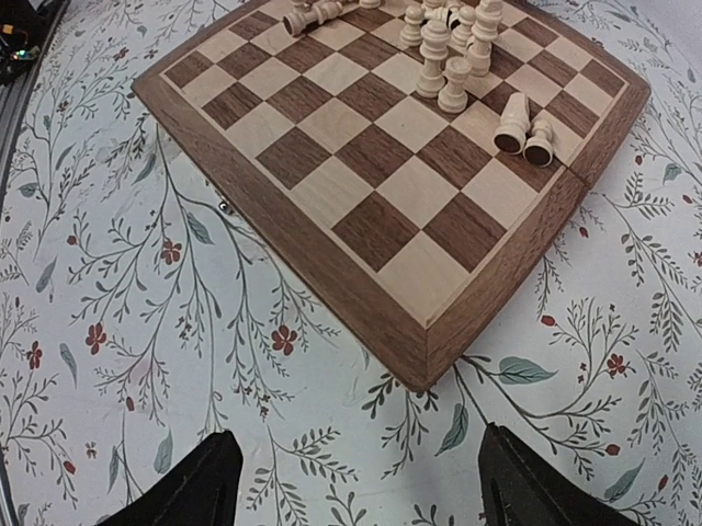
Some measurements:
Vertical misalignment, gripper frame, to the chessman near x=437, y=24: how much and which way?
128 mm up in the wrist view.
Vertical misalignment, gripper frame, to the board near x=386, y=196: how much and which way?
39 mm up in the wrist view.
Vertical misalignment, gripper frame, to the pale pawn near x=452, y=98: how much and which way?
88 mm up in the wrist view.
How far do the fingertips need to slide left or right to match up with the pale pawn near x=452, y=98?
About 54 mm to the right.
Find the depth of the board near x=386, y=196.
About 178 mm from the camera.
